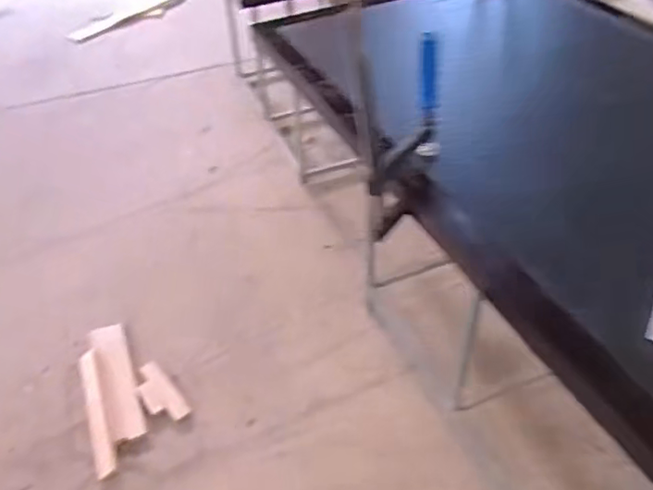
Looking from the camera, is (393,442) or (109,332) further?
(109,332)

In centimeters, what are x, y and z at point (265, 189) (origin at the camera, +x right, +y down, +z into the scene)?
(-25.6, -23.2, 244.6)

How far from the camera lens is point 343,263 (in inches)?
79.38

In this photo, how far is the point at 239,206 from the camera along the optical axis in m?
2.370

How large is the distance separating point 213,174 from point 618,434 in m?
2.147

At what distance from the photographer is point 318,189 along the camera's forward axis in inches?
97.28

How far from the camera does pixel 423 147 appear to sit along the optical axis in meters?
0.958

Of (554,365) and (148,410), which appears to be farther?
(148,410)

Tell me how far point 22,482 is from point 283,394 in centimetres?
74.1

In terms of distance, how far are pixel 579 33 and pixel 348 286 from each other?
101.7 cm

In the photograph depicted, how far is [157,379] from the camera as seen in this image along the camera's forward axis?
1.776m

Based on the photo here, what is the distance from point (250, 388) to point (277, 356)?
0.132 m

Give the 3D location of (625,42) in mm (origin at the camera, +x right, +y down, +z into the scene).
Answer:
(672, -454, 1301)

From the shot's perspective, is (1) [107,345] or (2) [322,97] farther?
(1) [107,345]

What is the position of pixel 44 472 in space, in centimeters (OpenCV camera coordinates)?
(-77.5, 62.8, 159.4)

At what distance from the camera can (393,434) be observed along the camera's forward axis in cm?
156.5

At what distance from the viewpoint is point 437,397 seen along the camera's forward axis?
63.44 inches

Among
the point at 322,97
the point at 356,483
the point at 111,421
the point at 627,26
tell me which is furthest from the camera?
the point at 111,421

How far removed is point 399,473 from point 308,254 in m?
0.868

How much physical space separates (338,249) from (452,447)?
2.679 feet

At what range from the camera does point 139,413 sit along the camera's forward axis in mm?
1684

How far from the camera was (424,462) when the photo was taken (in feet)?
4.862

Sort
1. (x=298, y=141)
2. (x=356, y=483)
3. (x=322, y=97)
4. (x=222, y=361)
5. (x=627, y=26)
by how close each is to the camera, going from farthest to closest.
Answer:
(x=298, y=141) > (x=222, y=361) > (x=356, y=483) > (x=627, y=26) > (x=322, y=97)
